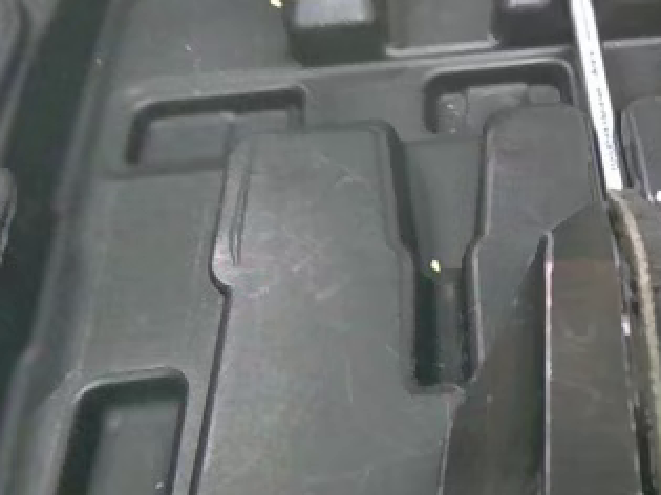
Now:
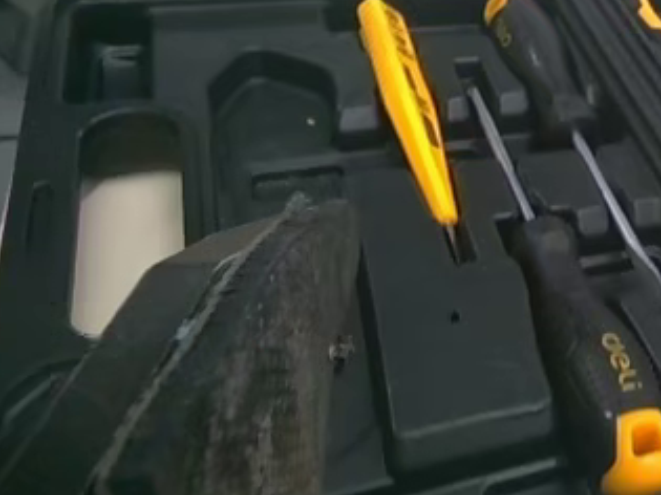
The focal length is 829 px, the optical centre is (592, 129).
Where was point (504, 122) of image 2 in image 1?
[621, 14]
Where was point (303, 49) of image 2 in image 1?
out of view
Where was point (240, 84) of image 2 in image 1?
out of view
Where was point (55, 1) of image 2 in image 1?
out of view
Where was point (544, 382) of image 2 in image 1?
out of view
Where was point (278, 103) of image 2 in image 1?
out of view
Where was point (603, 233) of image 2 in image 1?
out of view
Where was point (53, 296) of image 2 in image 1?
out of view
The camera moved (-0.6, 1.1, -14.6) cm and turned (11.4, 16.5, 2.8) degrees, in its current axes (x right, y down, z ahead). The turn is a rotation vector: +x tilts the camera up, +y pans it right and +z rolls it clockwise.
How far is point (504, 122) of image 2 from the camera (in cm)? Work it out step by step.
Match in image 1: (621, 14)
Lens distortion: small
With the camera's turn undone = (621, 14) rotated by (-11.4, -16.5, -2.8) degrees = (376, 184)
Disparity in x = 376 − 504 = -128 px
Pixels from centre = 376 − 592 = -216 px
Depth = (focal length × move right − pixels from centre × move ahead) ÷ disparity = (829 × (-0.6) − (-216) × (-14.6)) ÷ (-128) = (-497.4 − 3153.6) ÷ (-128) = -3651 ÷ (-128) = 28.5 cm
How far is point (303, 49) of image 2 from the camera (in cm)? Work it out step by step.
Match in image 1: out of view, so can't triangulate
Depth ≈ 28.7 cm
